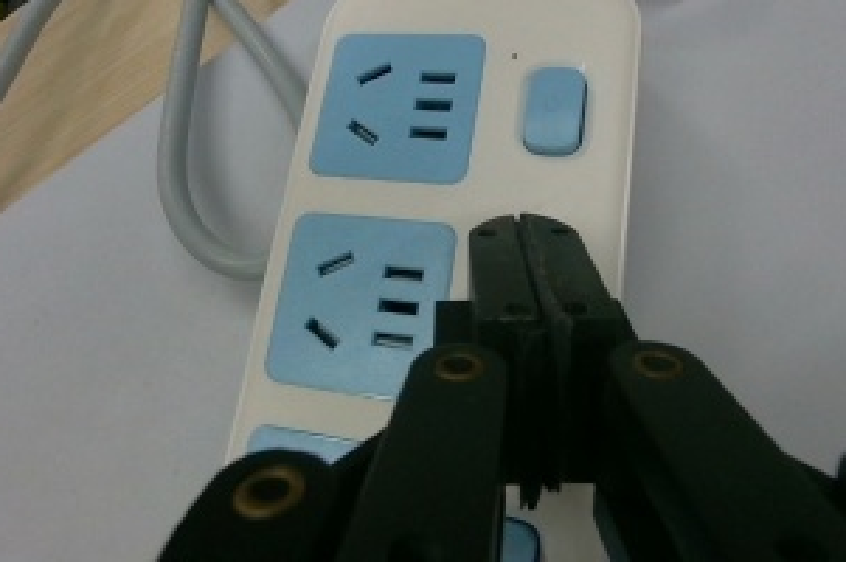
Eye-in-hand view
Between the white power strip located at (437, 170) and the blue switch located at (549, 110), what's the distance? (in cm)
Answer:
2.5
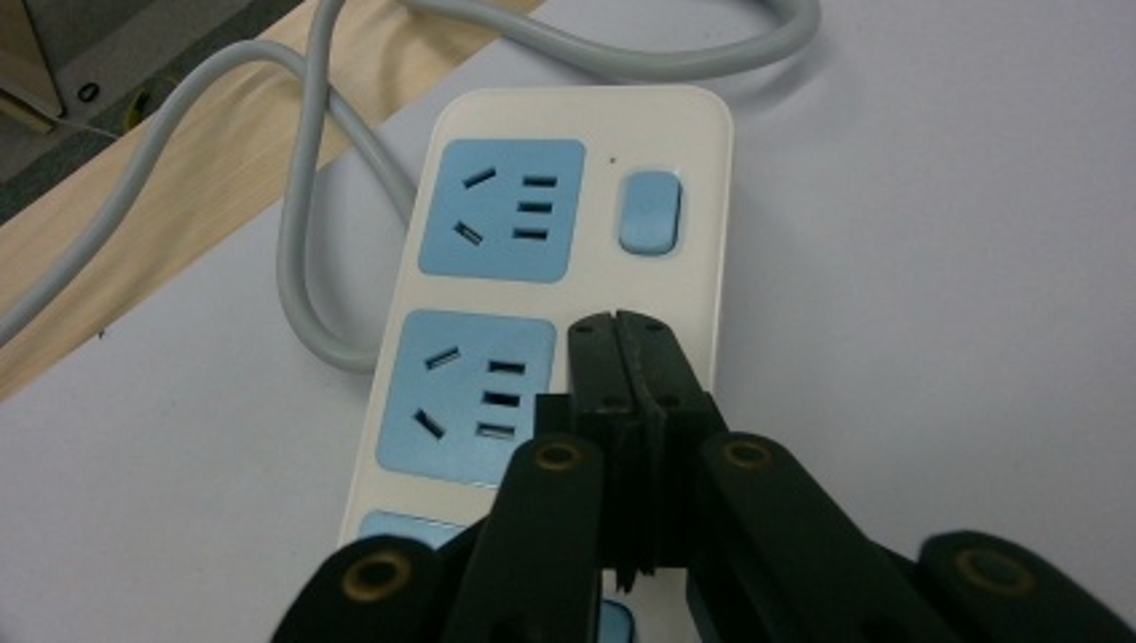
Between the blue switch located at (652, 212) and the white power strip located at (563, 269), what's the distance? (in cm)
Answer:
2.2
